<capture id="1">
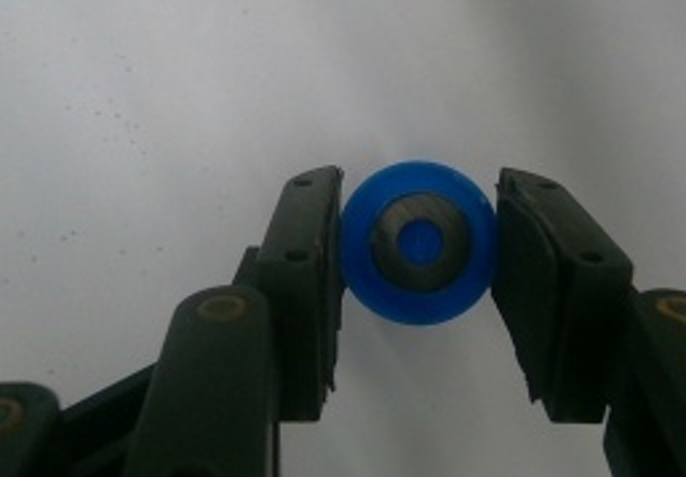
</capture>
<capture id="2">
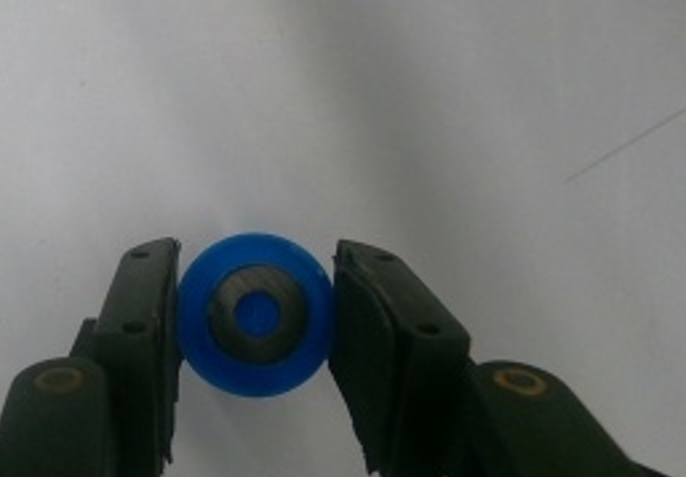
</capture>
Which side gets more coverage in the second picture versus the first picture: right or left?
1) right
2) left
1

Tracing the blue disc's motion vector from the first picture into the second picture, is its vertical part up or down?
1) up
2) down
2

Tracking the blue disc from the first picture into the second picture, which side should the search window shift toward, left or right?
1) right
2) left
2

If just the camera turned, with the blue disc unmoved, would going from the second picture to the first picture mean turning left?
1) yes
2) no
1

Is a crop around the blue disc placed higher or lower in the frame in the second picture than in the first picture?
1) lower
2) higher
1

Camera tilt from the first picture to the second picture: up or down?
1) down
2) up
2

